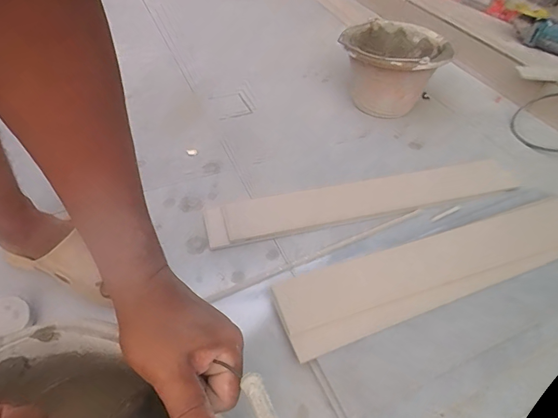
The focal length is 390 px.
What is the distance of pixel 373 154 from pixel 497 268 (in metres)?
0.361

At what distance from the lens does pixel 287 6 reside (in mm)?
1576

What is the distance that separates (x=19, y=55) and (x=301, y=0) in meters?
1.537

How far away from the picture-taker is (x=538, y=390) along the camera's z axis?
20.89 inches

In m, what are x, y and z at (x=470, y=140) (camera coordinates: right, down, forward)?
(0.450, -0.161, 0.909)

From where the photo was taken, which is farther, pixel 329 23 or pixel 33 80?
pixel 329 23

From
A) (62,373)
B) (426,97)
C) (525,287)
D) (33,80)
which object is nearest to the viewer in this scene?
(33,80)

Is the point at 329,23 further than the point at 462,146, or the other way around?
the point at 329,23

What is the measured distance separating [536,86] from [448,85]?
0.241 metres

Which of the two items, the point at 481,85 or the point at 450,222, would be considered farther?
the point at 481,85

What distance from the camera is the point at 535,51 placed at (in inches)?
44.30

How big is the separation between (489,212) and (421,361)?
0.363 m

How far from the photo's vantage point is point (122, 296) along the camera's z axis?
0.857ft

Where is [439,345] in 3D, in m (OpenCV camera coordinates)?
(0.229, 0.194, 0.549)

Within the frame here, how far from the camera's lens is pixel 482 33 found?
1131mm

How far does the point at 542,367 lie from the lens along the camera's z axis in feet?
1.810

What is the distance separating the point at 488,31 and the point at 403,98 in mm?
491

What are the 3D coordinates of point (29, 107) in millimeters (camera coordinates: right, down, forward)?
(-152, -62, 239)

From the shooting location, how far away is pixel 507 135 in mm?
936

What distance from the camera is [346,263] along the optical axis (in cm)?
64.8

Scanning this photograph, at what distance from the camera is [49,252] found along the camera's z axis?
554 millimetres

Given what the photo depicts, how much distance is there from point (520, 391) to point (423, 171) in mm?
449

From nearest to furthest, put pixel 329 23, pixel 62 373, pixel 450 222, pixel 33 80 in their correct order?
pixel 33 80, pixel 62 373, pixel 450 222, pixel 329 23
